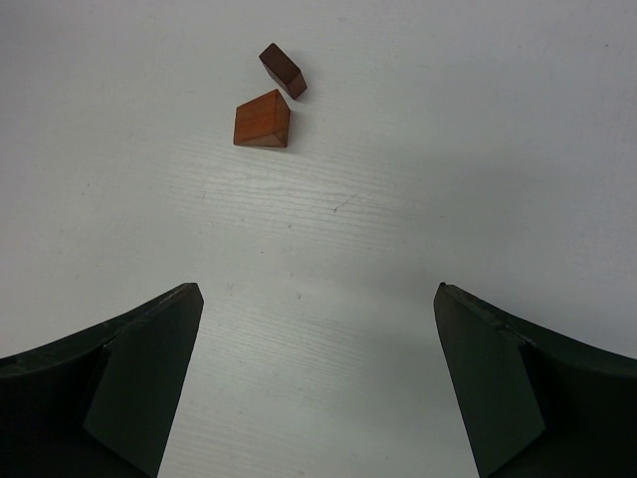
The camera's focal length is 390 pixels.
Operator: Who is nearer to the camera, the spot at column 285, row 148 or the spot at column 541, row 412? Reply in plain English.
Robot: The spot at column 541, row 412, by the look of it.
Operator: What's the camera depth reading for the spot at column 274, row 401? Roughly is fine. Tell me briefly.
Robot: Depth: 29 centimetres.
Operator: how far between the spot at column 315, row 445 and the reddish wedge at pixel column 263, row 119
Roughly is fine. Tell me briefly.
Robot: ~23 centimetres
Operator: What's the length of the vector from the spot at column 544, row 244 to the spot at column 117, row 404? Roughly is fine. Tell me briefly.
Robot: Roughly 27 centimetres.
Operator: is the spot at column 117, row 404 more distant from the lens than the reddish wedge at pixel column 263, row 119
Robot: no
Operator: If you stretched a string from the spot at column 397, row 223 straight to the spot at column 274, row 401, how long would it be? Roughly is fine. Answer in a sentence.
Robot: That's roughly 16 centimetres.
